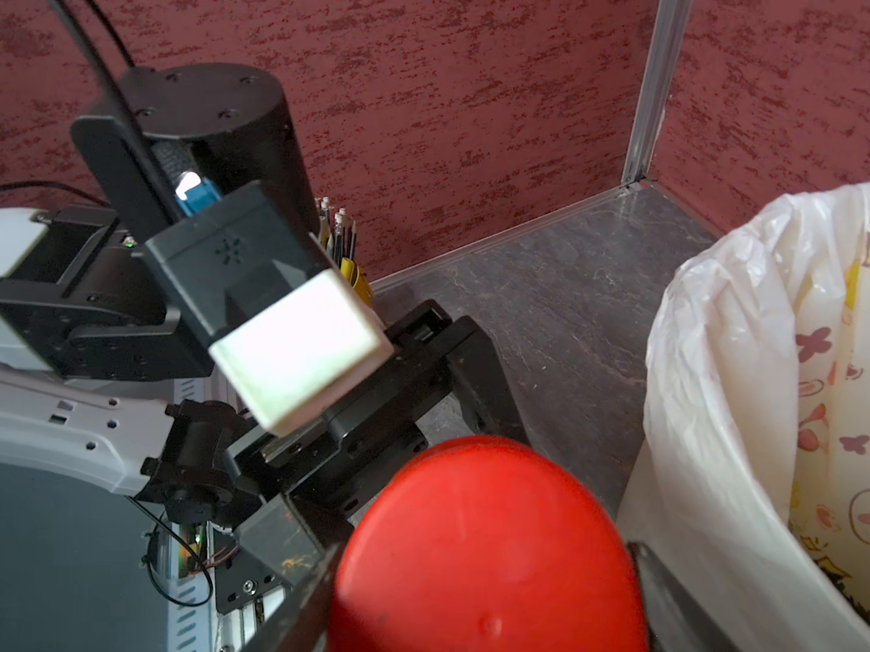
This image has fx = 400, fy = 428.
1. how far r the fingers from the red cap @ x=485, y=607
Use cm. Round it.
2 centimetres.
